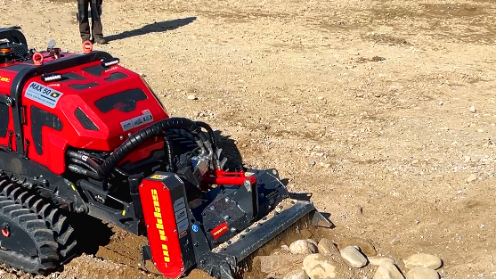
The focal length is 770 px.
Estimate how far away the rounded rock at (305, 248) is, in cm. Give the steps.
Edges: (288, 248), (317, 246)
True span ≈ 28.4 cm
Span in pixels = √((317 − 288)² + (248 − 246)²) = 29 px
Distance = focal length × true span / span in pixels = 770 × 28.4 / 29 = 754.1 cm
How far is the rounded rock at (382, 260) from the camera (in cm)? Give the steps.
Edges: (368, 261), (395, 261)
True span ≈ 27.1 cm
Span in pixels = 395 − 368 = 27 px
Distance = focal length × true span / span in pixels = 770 × 27.1 / 27 = 772.9 cm
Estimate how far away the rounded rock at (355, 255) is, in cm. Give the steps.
Edges: (345, 246), (362, 267)
True span ≈ 26.8 cm
Span in pixels = √((362 − 345)² + (267 − 246)²) = 27 px
Distance = focal length × true span / span in pixels = 770 × 26.8 / 27 = 764.3 cm
